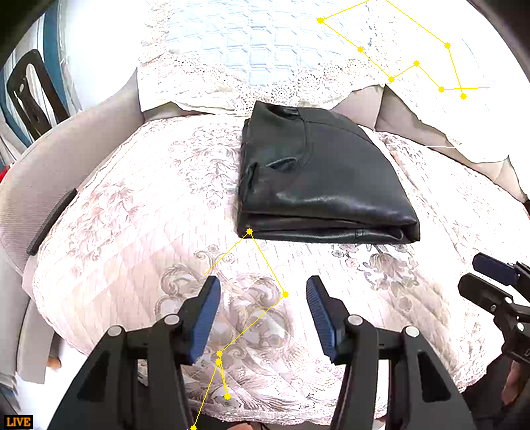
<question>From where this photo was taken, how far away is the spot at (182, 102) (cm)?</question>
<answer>approximately 42.8 centimetres</answer>
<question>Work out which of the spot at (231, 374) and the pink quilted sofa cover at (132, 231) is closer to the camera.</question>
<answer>the spot at (231, 374)</answer>
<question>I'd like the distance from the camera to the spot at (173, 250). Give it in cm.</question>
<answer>approximately 19.6 centimetres</answer>
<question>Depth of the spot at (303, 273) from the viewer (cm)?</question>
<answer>approximately 18.5 centimetres</answer>
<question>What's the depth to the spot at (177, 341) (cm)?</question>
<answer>approximately 6.5 centimetres</answer>
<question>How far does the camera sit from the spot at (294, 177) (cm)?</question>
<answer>approximately 18.6 centimetres</answer>
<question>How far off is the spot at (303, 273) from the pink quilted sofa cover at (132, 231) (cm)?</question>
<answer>approximately 19.6 centimetres</answer>
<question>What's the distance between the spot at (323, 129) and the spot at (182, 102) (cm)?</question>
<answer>approximately 38.8 centimetres</answer>
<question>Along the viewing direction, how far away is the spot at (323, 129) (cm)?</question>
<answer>approximately 25.4 centimetres</answer>
